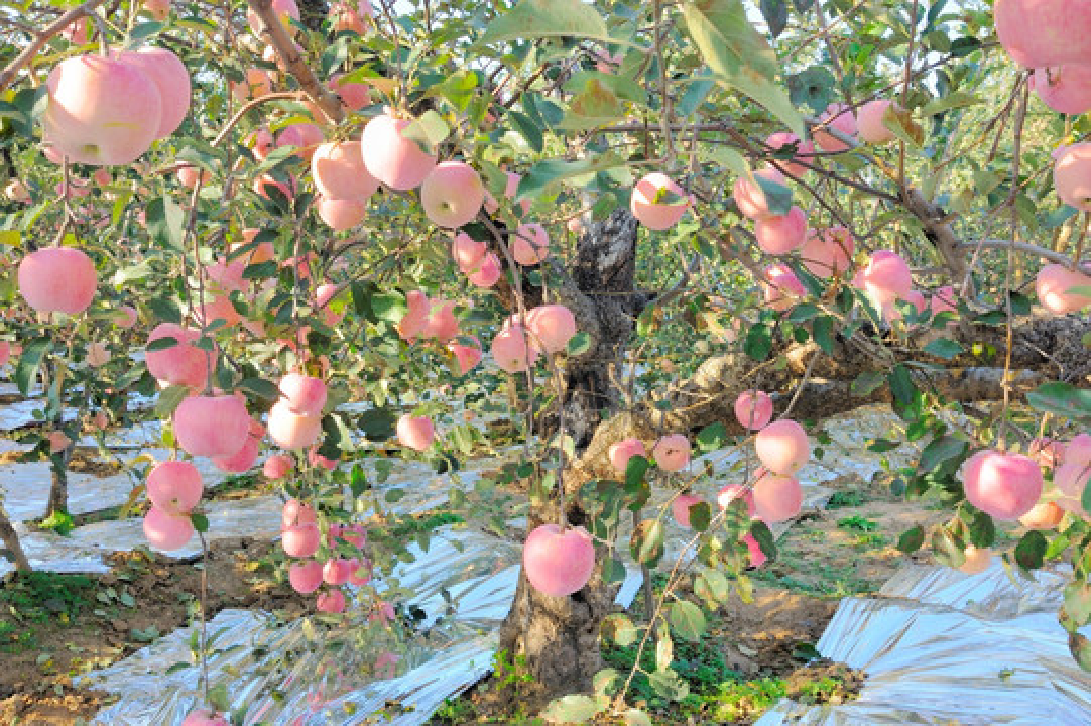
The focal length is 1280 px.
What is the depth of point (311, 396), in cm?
128.6
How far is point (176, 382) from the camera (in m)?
1.194
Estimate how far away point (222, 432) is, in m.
1.141
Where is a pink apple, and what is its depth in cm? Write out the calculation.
Location: (101, 109)
Edges: (49, 95), (158, 126)
Size in the image = √((158 - 49)² + (126 - 95)²) = 113 px
Actual size ≈ 8.3 cm
Depth = focal length × actual size / size in the image = 1280 × 8.3 / 113 = 94.0 cm
